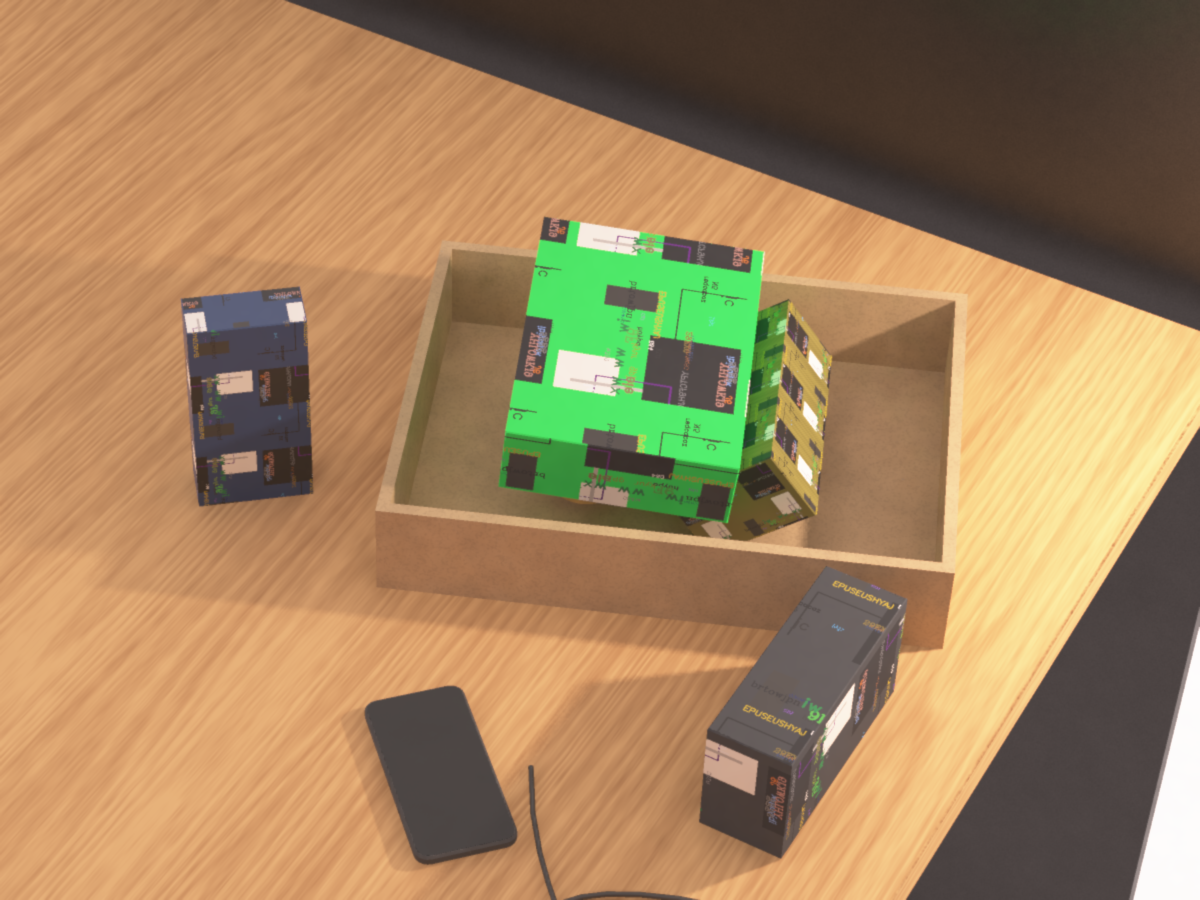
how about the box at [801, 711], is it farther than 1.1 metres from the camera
Yes.

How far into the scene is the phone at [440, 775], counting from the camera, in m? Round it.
2.0 metres.

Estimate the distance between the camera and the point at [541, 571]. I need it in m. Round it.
2.1 metres.

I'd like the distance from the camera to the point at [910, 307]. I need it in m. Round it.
2.3 metres.

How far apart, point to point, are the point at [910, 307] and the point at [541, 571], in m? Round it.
0.4 metres.

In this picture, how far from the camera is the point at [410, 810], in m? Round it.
2.0 metres.

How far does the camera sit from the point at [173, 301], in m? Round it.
2.4 metres.

